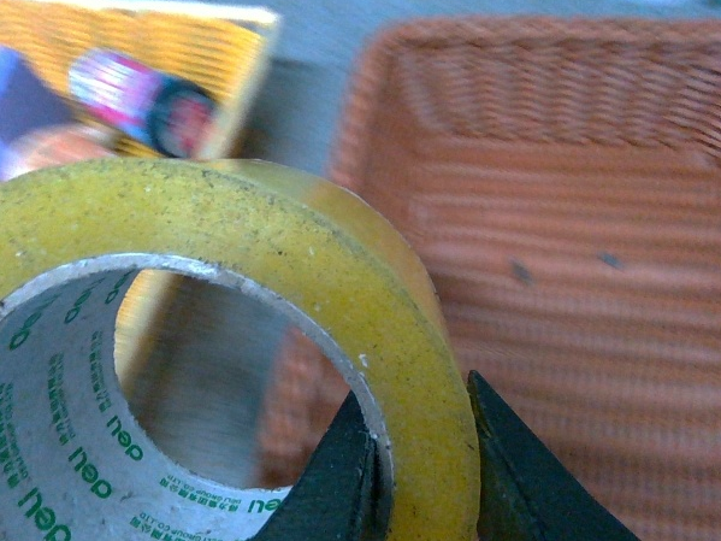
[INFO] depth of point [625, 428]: 20.8 cm
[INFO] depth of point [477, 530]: 7.5 cm
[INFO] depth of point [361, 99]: 25.0 cm
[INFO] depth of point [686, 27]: 22.6 cm
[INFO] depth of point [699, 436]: 20.3 cm
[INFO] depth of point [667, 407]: 20.9 cm
